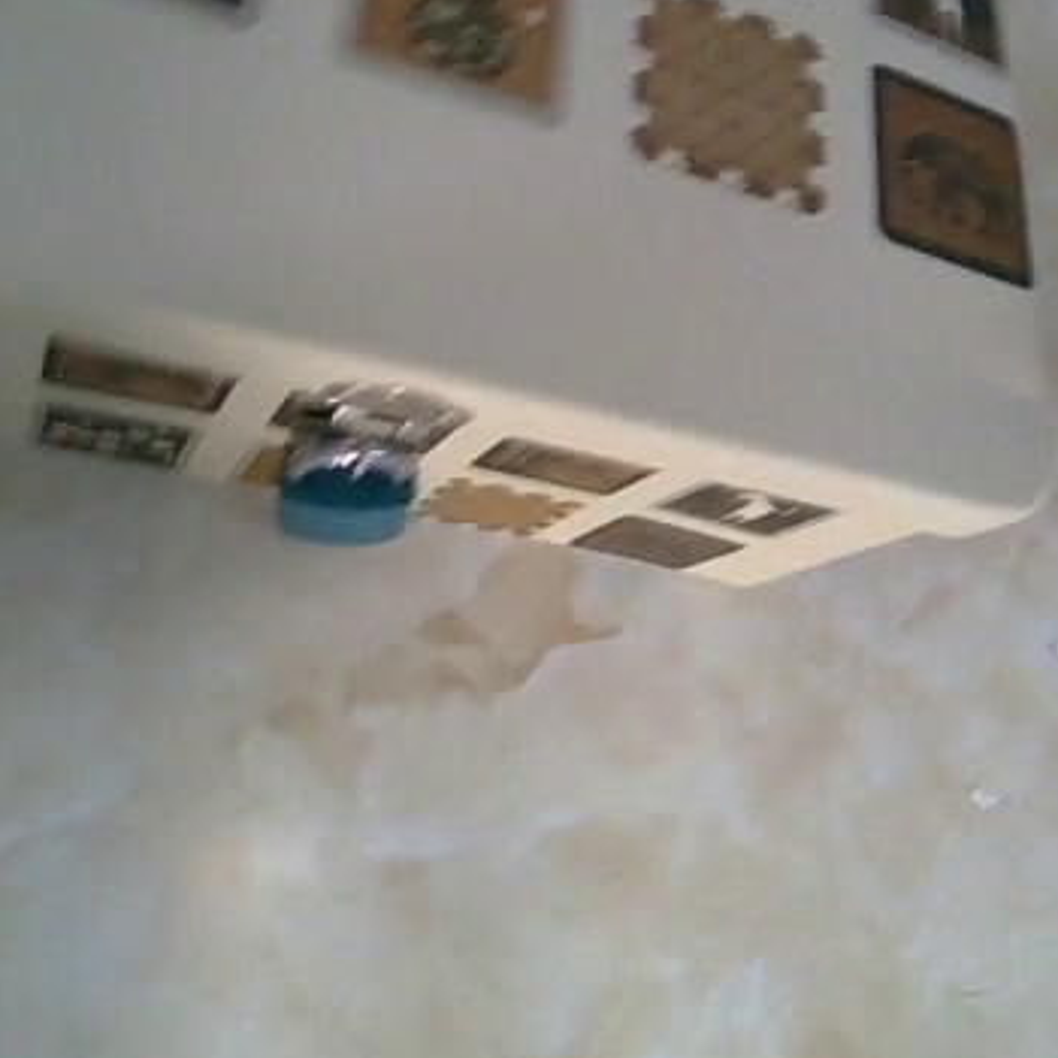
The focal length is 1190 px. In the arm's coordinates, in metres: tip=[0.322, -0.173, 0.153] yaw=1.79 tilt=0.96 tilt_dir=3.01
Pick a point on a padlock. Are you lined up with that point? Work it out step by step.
Padlock: pixel (352, 476)
Going straight down, the gripper lands at: (163, 853)
Gap right in the picture ≈ 0.019 m
Gap up in the picture ≈ 0.062 m
Picture right, in the arm's axes = (cos(yaw), sin(yaw)) = (cos(1.79), sin(1.79)) = (-0.217, 0.976)
Picture up, in the arm's axes = (-sin(yaw), cos(yaw)) = (-0.976, -0.217)
Move = gap right × picture right + gap up × picture up = 0.019 × (-0.217, 0.976) + 0.062 × (-0.976, -0.217) = (-0.065, 0.005) m
Goal = tip + move = (0.322, -0.173) + (-0.065, 0.005) = (0.257, -0.168) m
Distance to move = √((-0.065)² + 0.005²) = 0.065 m
Lined up (within 0.02 m)? 0.065 ≥ 0.02, so no
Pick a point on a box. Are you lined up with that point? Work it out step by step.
Box: pixel (315, 143)
Going straight down, the gripper lands at: (163, 853)
Gap right in the picture ≈ -0.007 m, ignoring height (the point only appears right of the landing spot because of the viewpoint)
Gap up in the picture ≈ 0.093 m
Picture right, in the arm's axes = (cos(yaw), sin(yaw)) = (cos(1.79), sin(1.79)) = (-0.217, 0.976)
Picture up, in the arm's axes = (-sin(yaw), cos(yaw)) = (-0.976, -0.217)
Move = gap right × picture right + gap up × picture up = -0.007 × (-0.217, 0.976) + 0.093 × (-0.976, -0.217) = (-0.089, -0.027) m
Goal = tip + move = (0.322, -0.173) + (-0.089, -0.027) = (0.233, -0.200) m
Distance to move = √((-0.089)² + (-0.027)²) = 0.093 m
Lined up (within 0.02 m)? 0.093 ≥ 0.02, so no
